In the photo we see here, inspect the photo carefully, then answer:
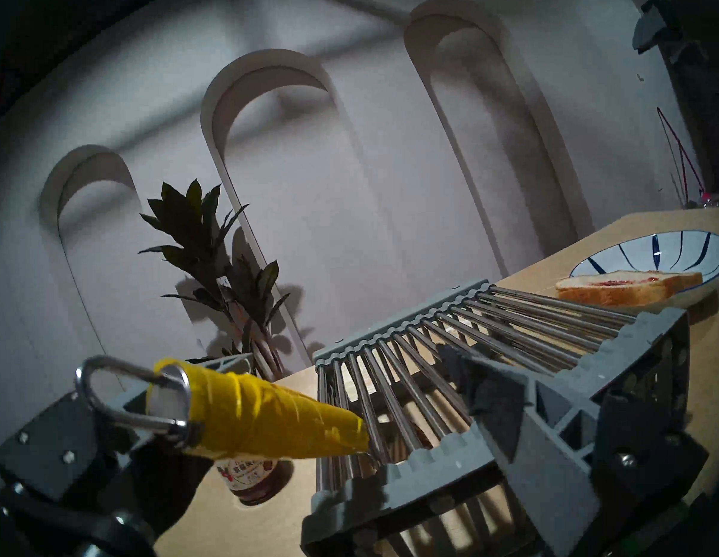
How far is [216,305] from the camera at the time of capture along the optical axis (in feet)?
4.770

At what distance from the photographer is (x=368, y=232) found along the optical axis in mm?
1824

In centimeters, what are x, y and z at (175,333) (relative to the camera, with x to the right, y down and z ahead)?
(-116.6, 35.0, 172.5)

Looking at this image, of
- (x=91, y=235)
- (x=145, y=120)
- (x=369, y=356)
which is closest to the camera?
(x=369, y=356)

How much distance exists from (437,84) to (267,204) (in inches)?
54.07

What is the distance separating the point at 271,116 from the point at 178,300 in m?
1.289

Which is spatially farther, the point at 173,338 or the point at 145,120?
the point at 173,338

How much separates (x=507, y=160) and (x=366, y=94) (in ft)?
3.436

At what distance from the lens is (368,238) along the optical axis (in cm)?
182.7

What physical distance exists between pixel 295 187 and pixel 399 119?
73.2 cm

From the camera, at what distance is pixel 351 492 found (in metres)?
0.118

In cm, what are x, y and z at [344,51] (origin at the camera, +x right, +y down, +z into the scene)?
(-8.1, -132.4, 154.6)

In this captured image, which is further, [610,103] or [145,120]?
[610,103]

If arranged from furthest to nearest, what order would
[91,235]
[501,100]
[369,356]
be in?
1. [501,100]
2. [91,235]
3. [369,356]

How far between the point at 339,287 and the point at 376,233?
41.8 cm

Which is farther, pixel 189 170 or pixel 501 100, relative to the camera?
pixel 501 100

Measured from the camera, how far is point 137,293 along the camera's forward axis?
1687 millimetres

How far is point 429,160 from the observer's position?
1.642 m

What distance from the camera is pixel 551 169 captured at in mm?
1923

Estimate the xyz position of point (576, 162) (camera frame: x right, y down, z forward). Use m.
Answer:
(1.444, -0.764, 1.730)

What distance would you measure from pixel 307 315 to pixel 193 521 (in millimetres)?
1613

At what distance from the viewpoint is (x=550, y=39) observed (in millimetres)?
1655

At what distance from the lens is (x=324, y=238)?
1.806 meters
